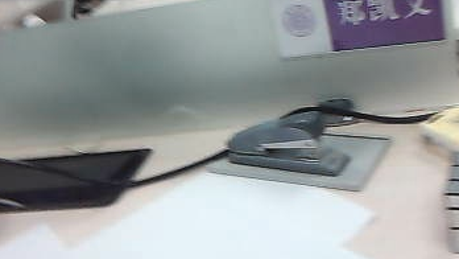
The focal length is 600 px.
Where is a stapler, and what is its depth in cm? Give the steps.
Position in the image: (285, 143)
Opposite edges: (288, 116), (288, 169)
Span in pixels = 169 − 116 = 53 px
Actual span ≈ 5.6 cm
Distance from the camera = focal length × actual span / span in pixels = 600 × 5.6 / 53 = 63.4 cm
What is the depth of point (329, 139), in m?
0.65
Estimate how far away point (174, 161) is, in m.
0.70
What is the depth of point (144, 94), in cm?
75.3
